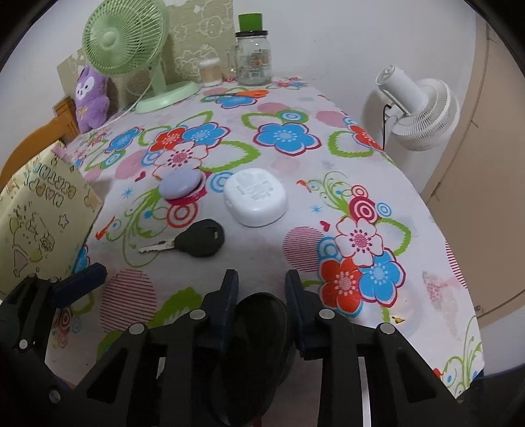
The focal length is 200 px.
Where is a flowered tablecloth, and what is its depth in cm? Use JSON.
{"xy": [328, 184], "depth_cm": 17.9}
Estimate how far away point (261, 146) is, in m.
0.218
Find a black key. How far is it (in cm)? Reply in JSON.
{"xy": [196, 242], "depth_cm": 14.2}
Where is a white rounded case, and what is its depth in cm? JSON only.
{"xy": [254, 197], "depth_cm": 14.5}
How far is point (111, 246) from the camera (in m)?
0.149
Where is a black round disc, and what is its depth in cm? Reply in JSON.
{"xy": [259, 328], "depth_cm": 9.6}
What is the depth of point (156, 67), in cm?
31.3
